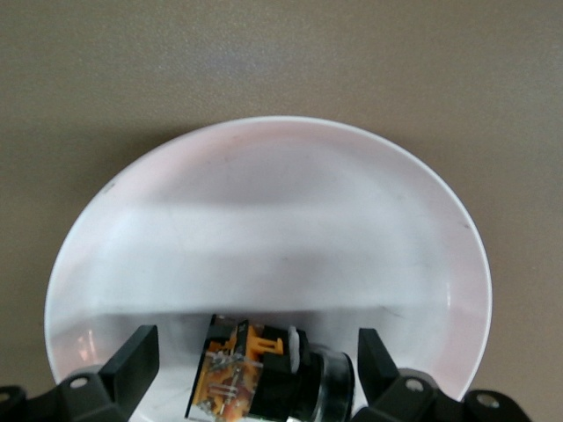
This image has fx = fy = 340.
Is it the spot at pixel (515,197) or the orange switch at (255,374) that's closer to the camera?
orange switch at (255,374)
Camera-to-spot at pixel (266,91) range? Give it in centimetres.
13.3
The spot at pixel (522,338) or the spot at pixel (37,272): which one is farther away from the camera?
spot at pixel (522,338)
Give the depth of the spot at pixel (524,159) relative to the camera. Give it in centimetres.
15.2
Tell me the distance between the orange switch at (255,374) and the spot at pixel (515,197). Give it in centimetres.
14.0
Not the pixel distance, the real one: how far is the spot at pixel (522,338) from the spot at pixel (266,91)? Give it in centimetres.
18.2
